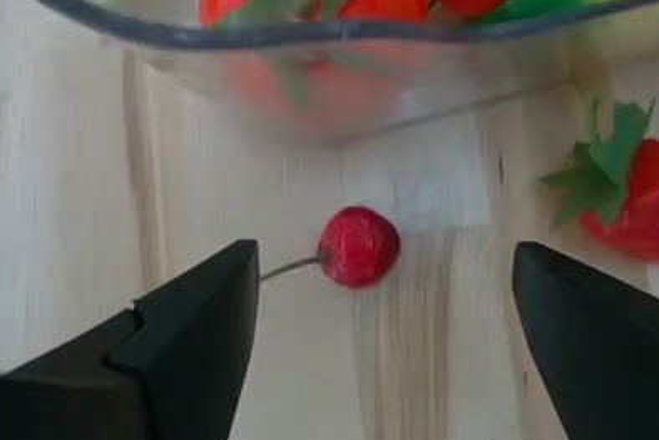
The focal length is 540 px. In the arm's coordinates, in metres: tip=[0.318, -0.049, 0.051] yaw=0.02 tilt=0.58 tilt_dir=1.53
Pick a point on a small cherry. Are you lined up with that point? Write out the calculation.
Small cherry: pixel (360, 246)
Spot straight below the gripper: (370, 273)
Error right in the image ≈ -0.003 m
Error up in the image ≈ 0.007 m
Image right, in the arm's axes = (cos(yaw), sin(yaw)) = (cos(0.02), sin(0.02)) = (1.000, 0.020)
Image up, in the arm's axes = (-sin(yaw), cos(yaw)) = (-0.020, 1.000)
Move = error right × image right + error up × image up = -0.003 × (1.000, 0.020) + 0.007 × (-0.020, 1.000) = (-0.003, 0.007) m
Target = tip + move = (0.318, -0.049) + (-0.003, 0.007) = (0.315, -0.042) m
Length of the move = √((-0.003)² + 0.007²) = 0.008 m
Lined up (within 0.02 m)? 0.008 < 0.02, so yes
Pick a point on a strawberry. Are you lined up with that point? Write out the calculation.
Strawberry: pixel (643, 198)
Spot straight below the gripper: (370, 273)
Error right in the image ≈ 0.067 m
Error up in the image ≈ 0.017 m
Image right, in the arm's axes = (cos(yaw), sin(yaw)) = (cos(0.02), sin(0.02)) = (1.000, 0.020)
Image up, in the arm's axes = (-sin(yaw), cos(yaw)) = (-0.020, 1.000)
Move = error right × image right + error up × image up = 0.067 × (1.000, 0.020) + 0.017 × (-0.020, 1.000) = (0.067, 0.018) m
Target = tip + move = (0.318, -0.049) + (0.067, 0.018) = (0.385, -0.031) m
Length of the move = √(0.067² + 0.018²) = 0.069 m
Lined up (within 0.02 m)? 0.069 ≥ 0.02, so no
